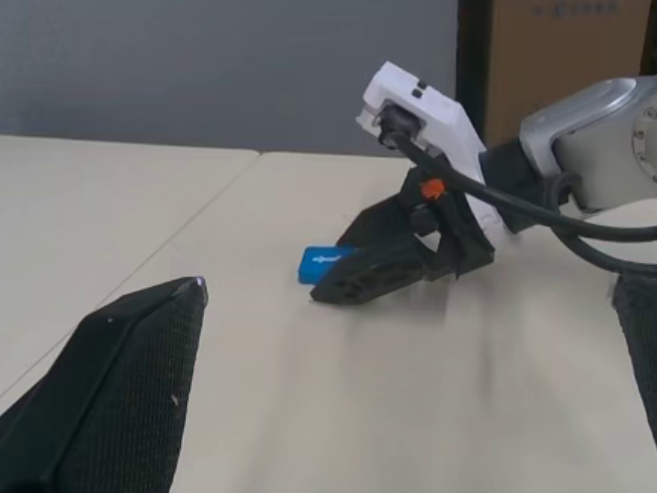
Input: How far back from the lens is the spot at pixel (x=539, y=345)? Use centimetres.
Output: 30 cm
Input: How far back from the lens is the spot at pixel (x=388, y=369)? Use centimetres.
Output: 30 cm
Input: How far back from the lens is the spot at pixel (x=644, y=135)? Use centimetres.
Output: 25 cm
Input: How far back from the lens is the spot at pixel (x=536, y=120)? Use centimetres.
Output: 30 cm
